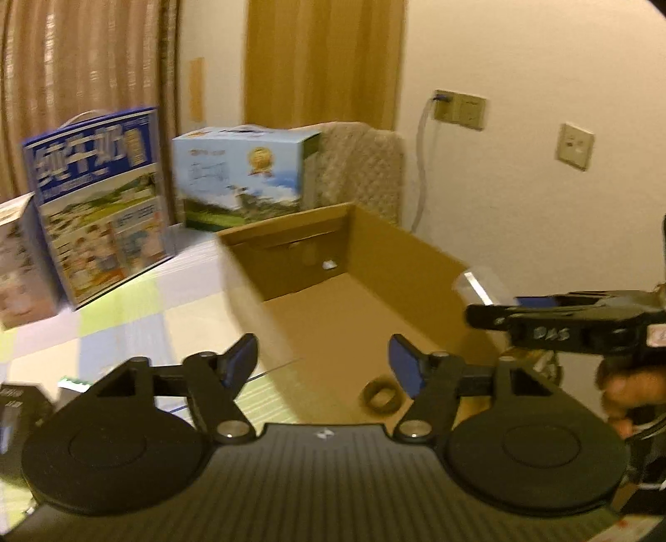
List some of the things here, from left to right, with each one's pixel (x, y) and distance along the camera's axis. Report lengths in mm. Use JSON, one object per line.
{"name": "blue milk carton box", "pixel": [96, 183], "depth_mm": 358}
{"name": "blue milk carton box", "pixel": [225, 178], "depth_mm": 549}
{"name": "brown curtain", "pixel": [308, 62], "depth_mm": 642}
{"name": "open cardboard box", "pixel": [324, 293], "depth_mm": 480}
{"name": "beige knitted chair cover", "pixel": [360, 163], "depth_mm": 824}
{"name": "brown tape roll", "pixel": [369, 393], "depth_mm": 328}
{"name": "wall socket", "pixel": [468, 111], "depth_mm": 693}

